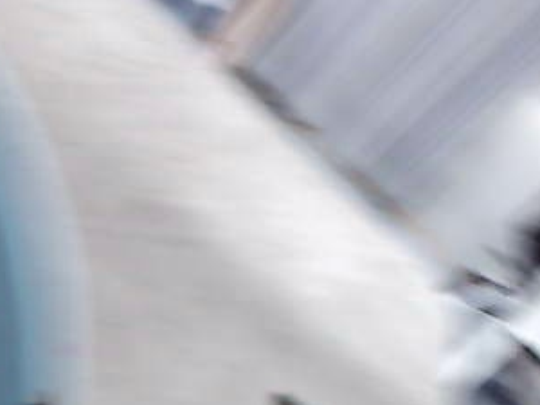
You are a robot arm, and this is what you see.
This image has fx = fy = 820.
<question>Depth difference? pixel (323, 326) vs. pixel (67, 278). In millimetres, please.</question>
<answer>170</answer>
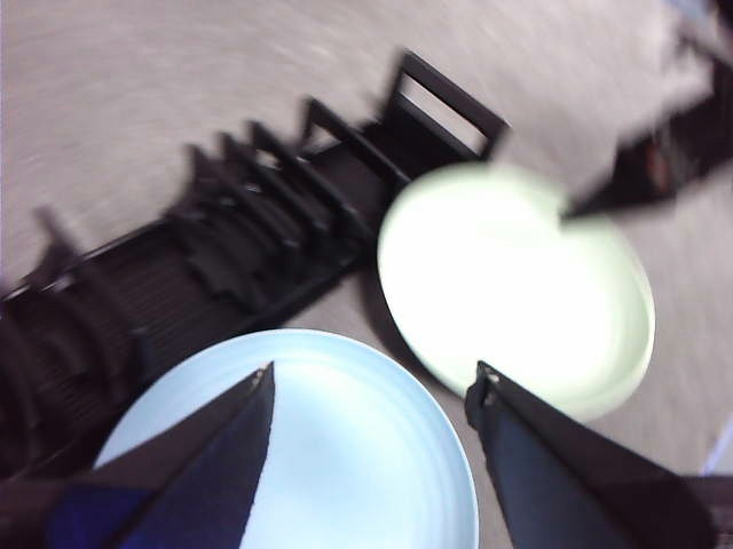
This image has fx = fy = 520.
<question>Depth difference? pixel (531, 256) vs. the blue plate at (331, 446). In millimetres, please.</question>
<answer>105</answer>
